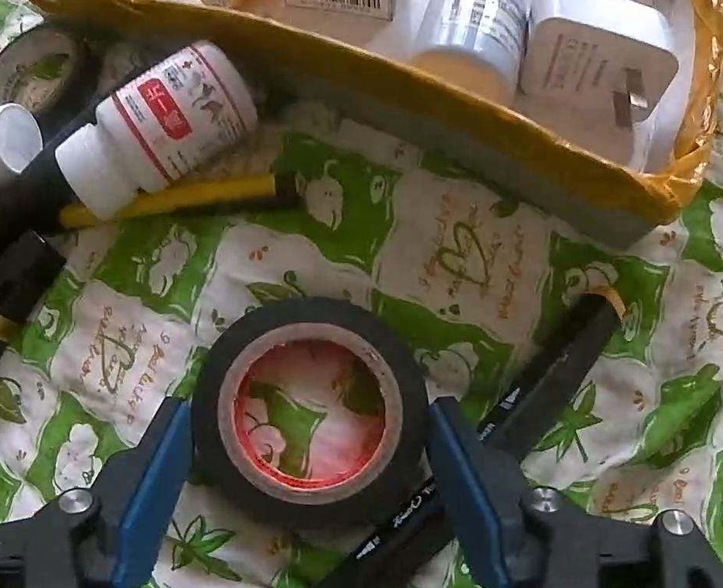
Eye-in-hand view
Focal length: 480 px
Q1. Work out how far the yellow pen at [173, 201] is from the red-labelled white bottle at [158, 124]. Answer in centimeters.
A1. About 2.8 cm

Q2. What's the length of the vector from the red core at [308, 410] to the yellow-rimmed box at [467, 93]? Answer in centimeters.
A2. About 9.3 cm

Q3. Based on this photo, what's the distance between the spot at [380, 576] and the black marker at [400, 549]? Answer in centimeters.
A3. About 0.9 cm

Q4. Tell me if the red core at [308, 410] is beyond 8 cm from the camera.
A4. Yes

